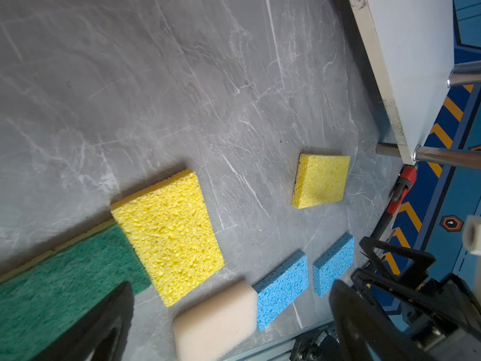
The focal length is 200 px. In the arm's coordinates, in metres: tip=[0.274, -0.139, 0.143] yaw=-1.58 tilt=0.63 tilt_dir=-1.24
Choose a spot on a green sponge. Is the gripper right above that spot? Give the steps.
Green sponge: pixel (10, 322)
Going straight down, the gripper lands at: (164, 208)
Error right in the image ~ -0.110 m
Error up in the image ~ -0.053 m
Image right, in the arm's axes = (cos(yaw), sin(yaw)) = (cos(-1.58), sin(-1.58)) = (-0.009, -1.000)
Image up, in the arm's axes = (-sin(yaw), cos(yaw)) = (1.000, -0.009)
Move = error right * image right + error up * image up = -0.110 * (-0.009, -1.000) + (-0.053) * (1.000, -0.009) = (-0.052, 0.110) m
New position = tip + move = (0.274, -0.139) + (-0.052, 0.110) = (0.222, -0.029) m
Distance to move = sqrt((-0.052)**2 + 0.110**2) = 0.122 m
Lined up (within 0.02 m)? 0.122 >= 0.02, so no
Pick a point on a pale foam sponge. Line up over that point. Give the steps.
Pale foam sponge: pixel (162, 218)
Going straight down, the gripper lands at: (164, 208)
Error right in the image ~ -0.003 m
Error up in the image ~ -0.009 m
Image right, in the arm's axes = (cos(yaw), sin(yaw)) = (cos(-1.58), sin(-1.58)) = (-0.009, -1.000)
Image up, in the arm's axes = (-sin(yaw), cos(yaw)) = (1.000, -0.009)
Move = error right * image right + error up * image up = -0.003 * (-0.009, -1.000) + (-0.009) * (1.000, -0.009) = (-0.009, 0.003) m
New position = tip + move = (0.274, -0.139) + (-0.009, 0.003) = (0.265, -0.136) m
Distance to move = sqrt((-0.009)**2 + 0.003**2) = 0.009 m
Lined up to begin with (within 0.02 m)? 0.009 < 0.02, so yes
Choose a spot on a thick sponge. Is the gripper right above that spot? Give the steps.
Thick sponge: pixel (322, 171)
Going straight down, the gripper lands at: (164, 208)
Error right in the image ~ 0.239 m
Error up in the image ~ 0.000 m
Image right, in the arm's axes = (cos(yaw), sin(yaw)) = (cos(-1.58), sin(-1.58)) = (-0.009, -1.000)
Image up, in the arm's axes = (-sin(yaw), cos(yaw)) = (1.000, -0.009)
Move = error right * image right + error up * image up = 0.239 * (-0.009, -1.000) + 0.000 * (1.000, -0.009) = (-0.002, -0.239) m
New position = tip + move = (0.274, -0.139) + (-0.002, -0.239) = (0.272, -0.378) m
Distance to move = sqrt((-0.002)**2 + (-0.239)**2) = 0.239 m
Lined up (within 0.02 m)? 0.239 >= 0.02, so no
